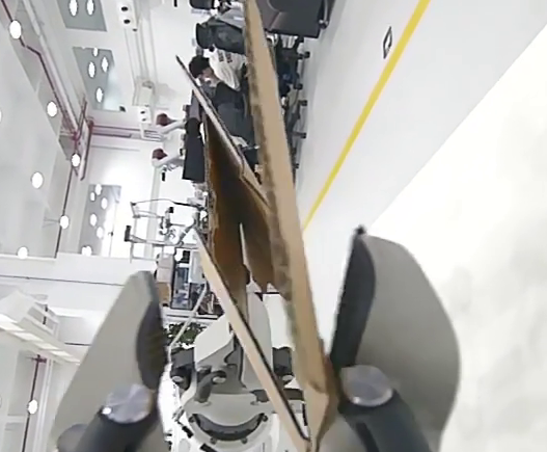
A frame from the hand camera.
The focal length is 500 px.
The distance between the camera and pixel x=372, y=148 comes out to 225.7 centimeters.
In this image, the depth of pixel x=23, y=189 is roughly 647.4 centimeters.
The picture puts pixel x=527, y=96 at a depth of 36.3 centimeters.
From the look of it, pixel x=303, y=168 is 341.7 centimeters from the camera.
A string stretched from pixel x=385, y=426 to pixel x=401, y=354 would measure 2.0 centimeters.
